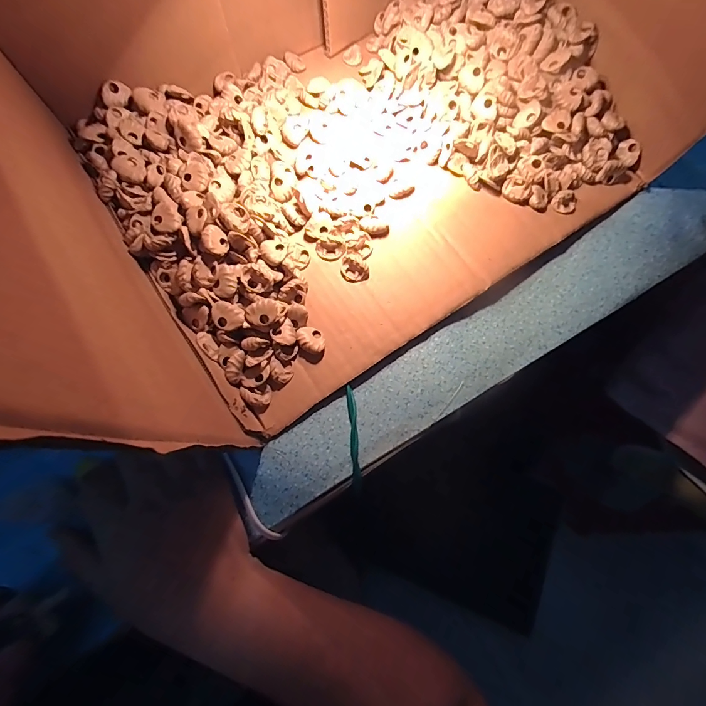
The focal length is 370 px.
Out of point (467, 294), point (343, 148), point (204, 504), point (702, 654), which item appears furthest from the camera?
point (702, 654)

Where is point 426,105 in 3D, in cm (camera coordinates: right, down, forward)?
(6.6, -22.3, 33.4)

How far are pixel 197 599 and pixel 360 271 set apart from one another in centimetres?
24.4

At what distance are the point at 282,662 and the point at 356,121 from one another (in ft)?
1.372

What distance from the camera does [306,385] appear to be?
0.284 metres

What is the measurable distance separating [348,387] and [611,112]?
33.4cm

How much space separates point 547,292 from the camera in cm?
31.7

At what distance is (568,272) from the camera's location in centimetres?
32.2

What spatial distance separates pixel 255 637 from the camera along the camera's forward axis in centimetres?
22.0

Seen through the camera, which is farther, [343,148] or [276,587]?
[343,148]

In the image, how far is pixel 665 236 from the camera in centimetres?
33.3

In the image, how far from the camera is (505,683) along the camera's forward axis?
40.76 inches

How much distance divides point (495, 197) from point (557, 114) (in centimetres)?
8.5

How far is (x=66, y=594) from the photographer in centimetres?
21.4

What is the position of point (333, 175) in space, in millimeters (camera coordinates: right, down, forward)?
(-17, -154, 322)

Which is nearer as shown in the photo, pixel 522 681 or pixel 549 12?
pixel 549 12

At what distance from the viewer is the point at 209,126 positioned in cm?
31.2

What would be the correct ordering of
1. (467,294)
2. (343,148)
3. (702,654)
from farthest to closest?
(702,654), (343,148), (467,294)

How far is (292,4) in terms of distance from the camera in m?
0.338

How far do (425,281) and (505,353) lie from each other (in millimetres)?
87

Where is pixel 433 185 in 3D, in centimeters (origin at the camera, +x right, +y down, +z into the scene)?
(7.1, -14.7, 32.6)

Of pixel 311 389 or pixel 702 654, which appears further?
pixel 702 654

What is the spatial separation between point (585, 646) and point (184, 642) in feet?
4.295
